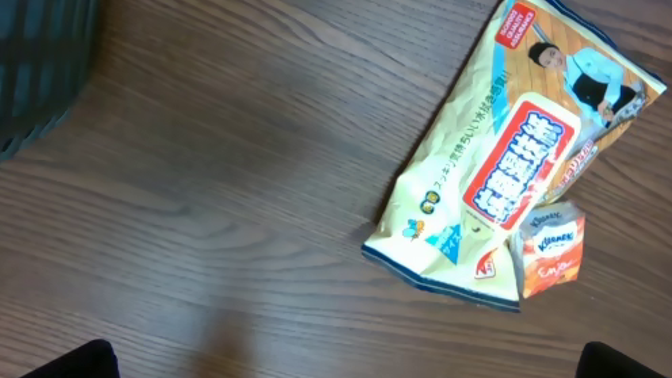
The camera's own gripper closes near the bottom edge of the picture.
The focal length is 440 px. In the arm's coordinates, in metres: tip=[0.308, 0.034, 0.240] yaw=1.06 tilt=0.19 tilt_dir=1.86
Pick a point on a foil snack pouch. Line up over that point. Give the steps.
Foil snack pouch: at (550, 94)
Where the gripper would land: (296, 150)
Gap right in the image ~ 0.186 m
Gap up in the image ~ 0.042 m
Image right, in the arm's axes = (cos(yaw), sin(yaw)) = (cos(1.06), sin(1.06)) = (0.489, 0.872)
Image up, in the arm's axes = (-sin(yaw), cos(yaw)) = (-0.872, 0.489)
Move = gap right * image right + gap up * image up = 0.186 * (0.489, 0.872) + 0.042 * (-0.872, 0.489) = (0.054, 0.183) m
Target = tip + move = (0.308, 0.034) + (0.054, 0.183) = (0.362, 0.217) m
Length of the move = sqrt(0.054**2 + 0.183**2) = 0.191 m
Lined up before moving (within 0.02 m)? 0.191 >= 0.02, so no
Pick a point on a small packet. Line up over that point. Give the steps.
Small packet: at (548, 240)
Where the gripper would land: (296, 150)
Gap right in the image ~ 0.193 m
Gap up in the image ~ -0.068 m
Image right, in the arm's axes = (cos(yaw), sin(yaw)) = (cos(1.06), sin(1.06)) = (0.489, 0.872)
Image up, in the arm's axes = (-sin(yaw), cos(yaw)) = (-0.872, 0.489)
Move = gap right * image right + gap up * image up = 0.193 * (0.489, 0.872) + (-0.068) * (-0.872, 0.489) = (0.154, 0.135) m
Target = tip + move = (0.308, 0.034) + (0.154, 0.135) = (0.462, 0.169) m
Length of the move = sqrt(0.154**2 + 0.135**2) = 0.205 m
Lined up before moving (within 0.02 m)? 0.205 >= 0.02, so no
